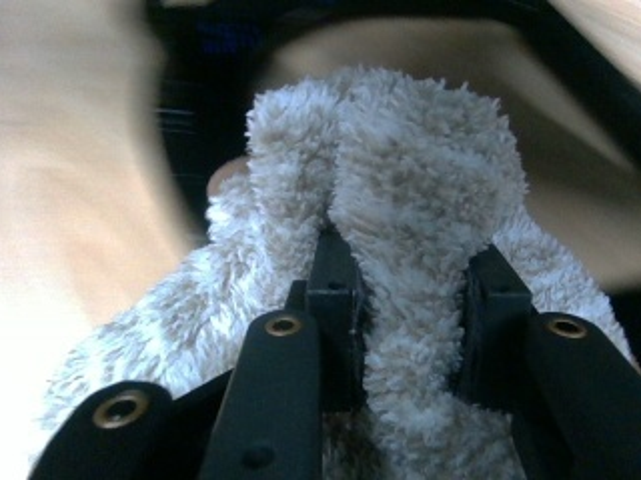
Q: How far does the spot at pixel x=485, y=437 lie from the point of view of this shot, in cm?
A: It's about 7.6 centimeters away.
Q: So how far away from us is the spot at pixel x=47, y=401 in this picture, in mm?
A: The camera is 95 millimeters from the spot at pixel x=47, y=401.
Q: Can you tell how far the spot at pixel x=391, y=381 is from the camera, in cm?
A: Roughly 8.0 centimeters from the viewpoint.
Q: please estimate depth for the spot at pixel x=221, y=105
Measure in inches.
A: About 7.4 inches.
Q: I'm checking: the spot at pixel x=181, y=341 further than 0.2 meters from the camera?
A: No.
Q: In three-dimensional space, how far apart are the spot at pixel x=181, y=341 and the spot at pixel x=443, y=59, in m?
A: Straight line: 0.202 meters.
